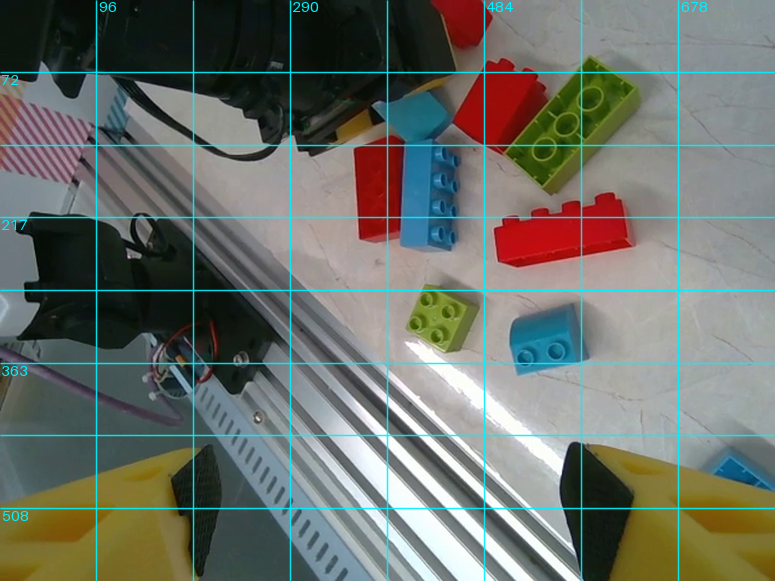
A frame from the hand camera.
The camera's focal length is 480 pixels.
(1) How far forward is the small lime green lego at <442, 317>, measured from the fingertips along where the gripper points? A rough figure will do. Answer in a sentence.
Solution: Measured along the approach axis, the fingertips are short of the small lime green lego at <442, 317> by 18 cm.
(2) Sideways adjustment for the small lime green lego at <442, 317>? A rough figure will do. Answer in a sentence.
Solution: Laterally, the small lime green lego at <442, 317> lies away from the gripper tips by 3 cm right.
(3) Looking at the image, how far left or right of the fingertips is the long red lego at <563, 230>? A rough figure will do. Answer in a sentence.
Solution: Relative to the jaws, the side-to-side position of the long red lego at <563, 230> is 9 cm right.
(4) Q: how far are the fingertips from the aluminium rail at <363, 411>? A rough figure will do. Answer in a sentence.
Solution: The aluminium rail at <363, 411> is located 25 cm from the end effector's fingertips.
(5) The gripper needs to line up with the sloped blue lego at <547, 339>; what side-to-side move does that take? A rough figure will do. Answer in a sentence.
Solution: With respect to the gripper tips, the lateral displacement of the sloped blue lego at <547, 339> is 8 cm right.
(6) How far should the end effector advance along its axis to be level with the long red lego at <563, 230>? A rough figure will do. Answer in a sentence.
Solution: The long red lego at <563, 230> lies ahead of the gripper tips, along the gripper axis, by 16 cm.
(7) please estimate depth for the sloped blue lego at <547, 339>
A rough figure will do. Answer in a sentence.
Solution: In this image, the depth of the sloped blue lego at <547, 339> is roughly 24 cm.
